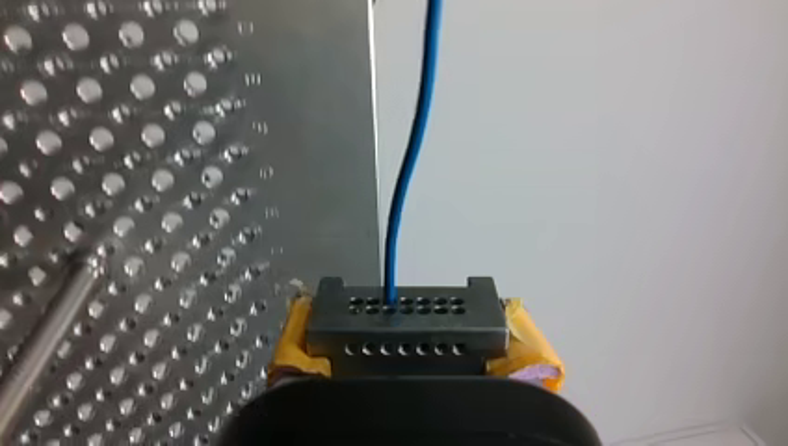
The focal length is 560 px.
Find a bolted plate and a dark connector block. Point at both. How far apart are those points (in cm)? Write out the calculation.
Bolted plate: pixel (186, 114), depth ≈ 23.1 cm
Dark connector block: pixel (430, 335), depth ≈ 11.2 cm
Offset across the image ≈ 11.7 cm
Depth offset = 23.1 − 11.2 = 11.9 cm
Straight-line distance = √(offset across the image² + depth offset²) = √(11.7² + 11.9²) = 16.7 cm
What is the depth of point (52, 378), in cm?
27.2
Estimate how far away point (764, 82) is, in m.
1.020
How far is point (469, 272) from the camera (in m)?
1.070
